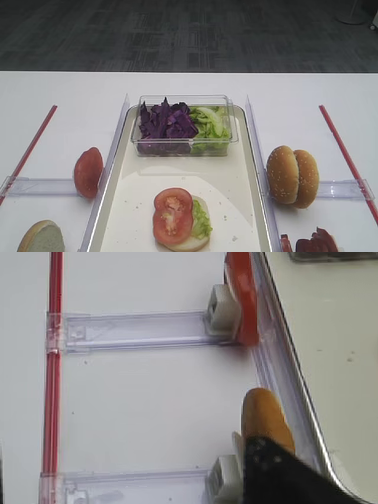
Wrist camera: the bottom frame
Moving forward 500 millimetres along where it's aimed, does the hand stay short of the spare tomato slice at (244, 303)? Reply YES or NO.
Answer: NO.
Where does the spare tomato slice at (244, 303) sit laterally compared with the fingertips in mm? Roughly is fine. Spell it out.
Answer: Ninety-two millimetres right.
